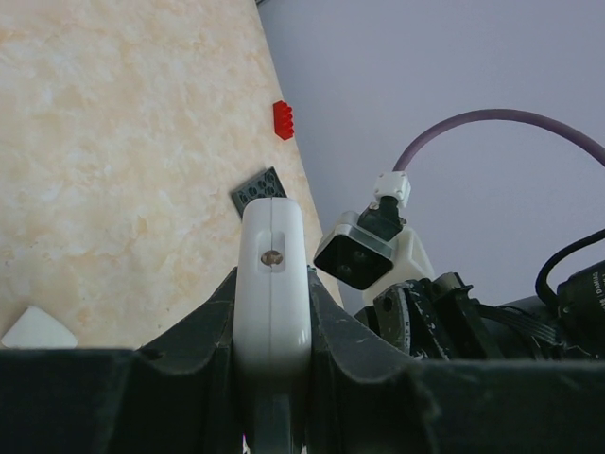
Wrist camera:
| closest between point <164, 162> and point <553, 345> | Point <553, 345> |
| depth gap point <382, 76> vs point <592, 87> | 13 cm |
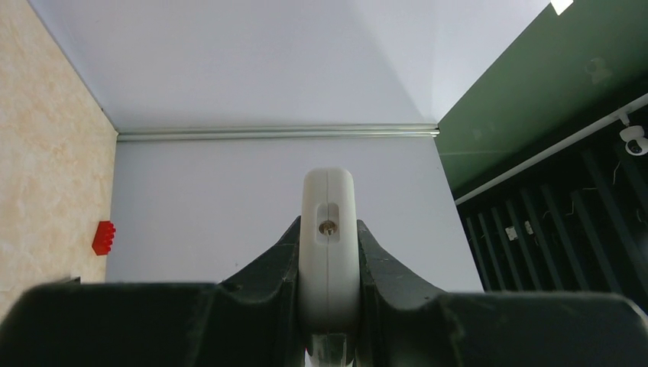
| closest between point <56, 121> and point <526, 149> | Point <56, 121> |
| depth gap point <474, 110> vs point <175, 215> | 97 cm |
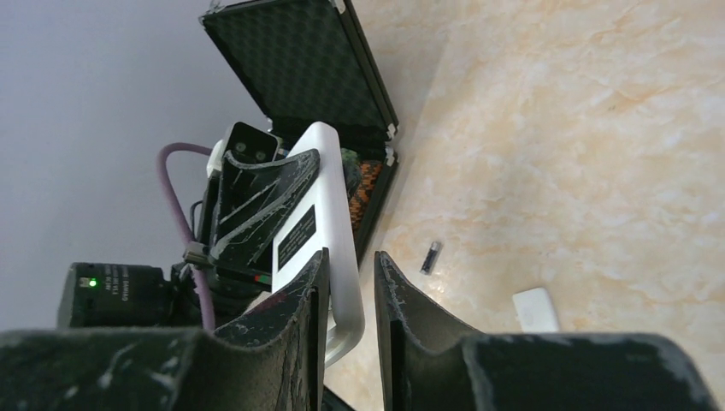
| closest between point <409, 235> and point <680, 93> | Point <680, 93> |
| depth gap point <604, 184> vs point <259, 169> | 16 cm |
